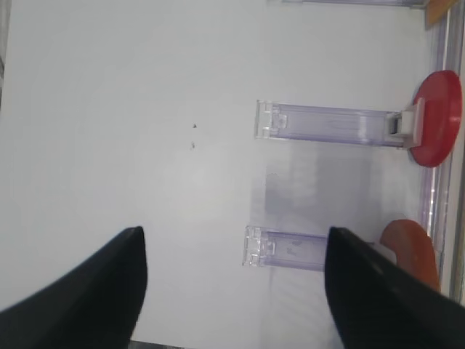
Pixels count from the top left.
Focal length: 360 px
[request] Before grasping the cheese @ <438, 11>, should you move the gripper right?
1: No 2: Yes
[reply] 2: Yes
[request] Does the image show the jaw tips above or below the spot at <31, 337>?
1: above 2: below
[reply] 1: above
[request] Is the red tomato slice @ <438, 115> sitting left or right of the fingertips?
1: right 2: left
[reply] 1: right
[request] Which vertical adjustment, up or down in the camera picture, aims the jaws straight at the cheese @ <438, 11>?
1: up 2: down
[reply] 1: up
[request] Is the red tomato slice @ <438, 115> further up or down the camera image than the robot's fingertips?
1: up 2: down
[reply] 1: up
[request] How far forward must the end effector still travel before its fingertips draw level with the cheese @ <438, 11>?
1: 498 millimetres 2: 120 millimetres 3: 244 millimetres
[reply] 3: 244 millimetres
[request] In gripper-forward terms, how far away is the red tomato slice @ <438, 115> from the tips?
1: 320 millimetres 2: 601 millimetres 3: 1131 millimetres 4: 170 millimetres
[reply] 4: 170 millimetres
